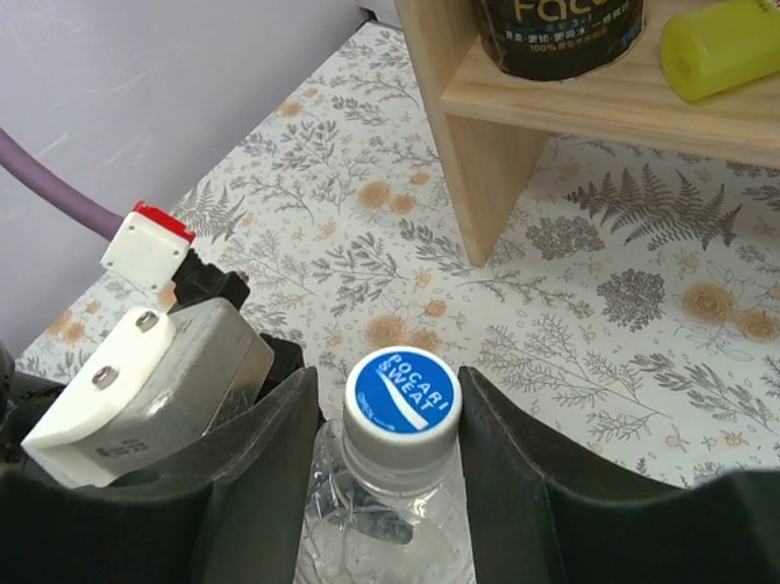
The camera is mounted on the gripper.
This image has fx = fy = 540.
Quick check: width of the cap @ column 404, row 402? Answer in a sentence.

Side to side, the width of the cap @ column 404, row 402 is about 28 mm.

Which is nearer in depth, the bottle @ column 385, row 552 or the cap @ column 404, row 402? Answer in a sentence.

Comparing the bottle @ column 385, row 552 with the cap @ column 404, row 402, the nearer to the camera is the cap.

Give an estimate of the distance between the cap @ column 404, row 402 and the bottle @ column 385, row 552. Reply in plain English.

Straight-line distance, the cap @ column 404, row 402 to the bottle @ column 385, row 552: 64 mm.

